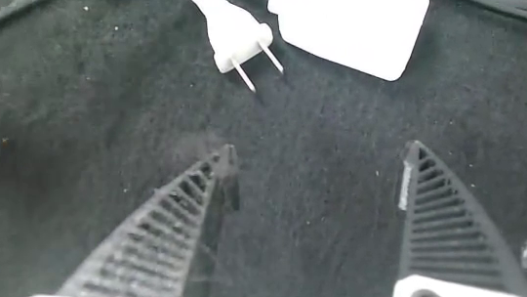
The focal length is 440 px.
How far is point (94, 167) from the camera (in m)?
0.170
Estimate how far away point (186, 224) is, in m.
0.098
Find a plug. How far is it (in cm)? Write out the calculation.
Location: (237, 35)
Edges: (210, 42), (259, 23)
Size in pixels = sqrt((259 - 210)**2 + (42 - 23)**2) = 53 px
Physical size ~ 2.0 cm
Depth = focal length * physical size / size in pixels = 440 * 2.0 / 53 = 16.6 cm
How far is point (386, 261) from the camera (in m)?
0.154
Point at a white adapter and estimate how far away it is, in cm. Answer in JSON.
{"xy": [356, 21], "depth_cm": 16.0}
